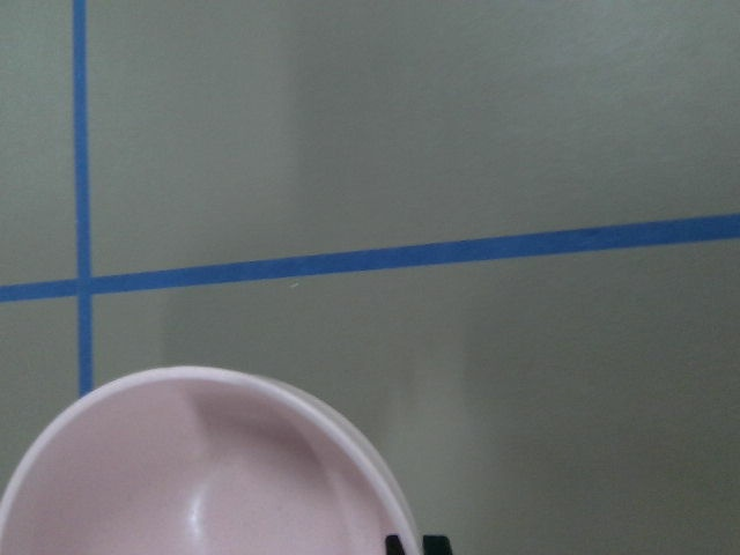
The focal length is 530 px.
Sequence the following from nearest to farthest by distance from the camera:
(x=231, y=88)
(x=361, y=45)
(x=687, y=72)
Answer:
(x=687, y=72), (x=361, y=45), (x=231, y=88)

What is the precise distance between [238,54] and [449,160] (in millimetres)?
131

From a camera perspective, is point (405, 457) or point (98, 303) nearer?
point (405, 457)

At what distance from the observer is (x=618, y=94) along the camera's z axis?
0.749 ft

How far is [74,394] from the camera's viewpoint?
11.85 inches

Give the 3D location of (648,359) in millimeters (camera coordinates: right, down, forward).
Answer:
(113, 34, 217)

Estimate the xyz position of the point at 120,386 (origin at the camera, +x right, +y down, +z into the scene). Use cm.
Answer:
(-8.2, 3.6, 17.4)

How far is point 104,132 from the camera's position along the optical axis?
1.011 feet

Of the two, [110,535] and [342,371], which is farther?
[342,371]

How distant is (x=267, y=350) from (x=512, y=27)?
193 millimetres

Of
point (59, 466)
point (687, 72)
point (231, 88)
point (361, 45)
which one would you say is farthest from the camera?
point (231, 88)

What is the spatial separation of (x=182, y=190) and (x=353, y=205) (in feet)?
0.33

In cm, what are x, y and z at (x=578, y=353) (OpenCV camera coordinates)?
(8.8, 3.3, 22.5)

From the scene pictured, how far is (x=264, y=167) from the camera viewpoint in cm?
27.6

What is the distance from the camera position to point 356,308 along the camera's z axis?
10.07 inches

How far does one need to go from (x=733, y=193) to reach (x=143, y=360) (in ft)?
0.95

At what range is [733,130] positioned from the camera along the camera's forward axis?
214mm

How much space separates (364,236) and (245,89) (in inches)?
4.13

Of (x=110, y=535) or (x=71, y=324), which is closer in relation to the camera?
(x=110, y=535)

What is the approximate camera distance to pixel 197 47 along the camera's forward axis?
0.29 meters

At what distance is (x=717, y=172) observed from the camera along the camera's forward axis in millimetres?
215

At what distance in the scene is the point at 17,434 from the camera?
31.1 centimetres

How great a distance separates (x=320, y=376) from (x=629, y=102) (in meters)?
0.18
